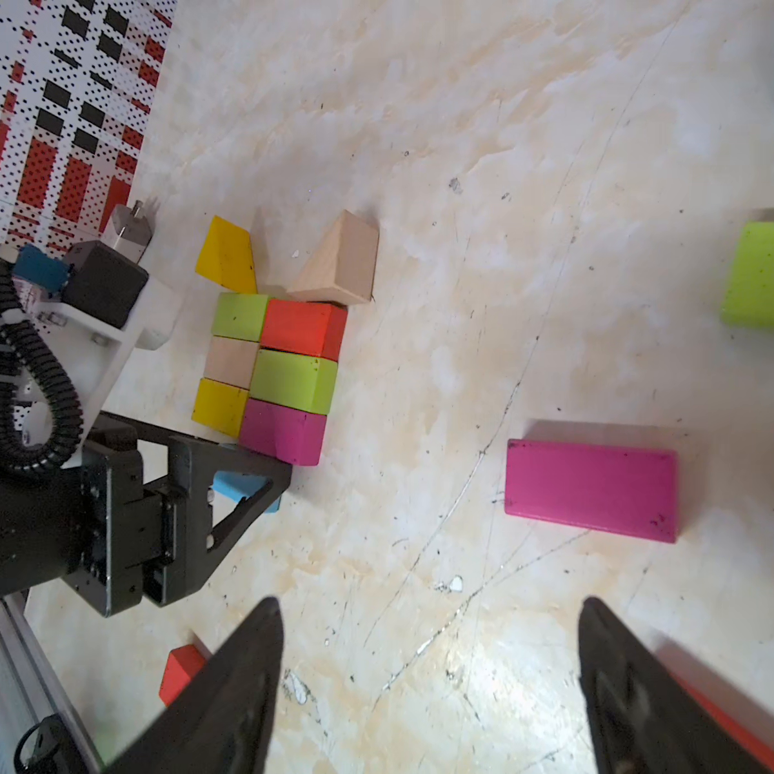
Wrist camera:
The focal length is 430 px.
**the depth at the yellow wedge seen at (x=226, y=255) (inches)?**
12.1 inches

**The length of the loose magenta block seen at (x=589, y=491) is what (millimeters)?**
59 millimeters

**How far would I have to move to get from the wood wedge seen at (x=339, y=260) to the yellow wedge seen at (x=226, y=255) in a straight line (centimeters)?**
12.3 centimeters

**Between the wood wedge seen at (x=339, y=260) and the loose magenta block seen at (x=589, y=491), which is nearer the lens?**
the loose magenta block

